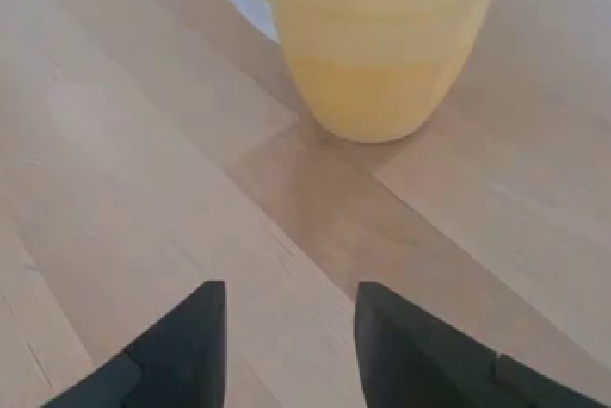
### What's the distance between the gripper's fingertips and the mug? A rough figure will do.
Around 0.12m.

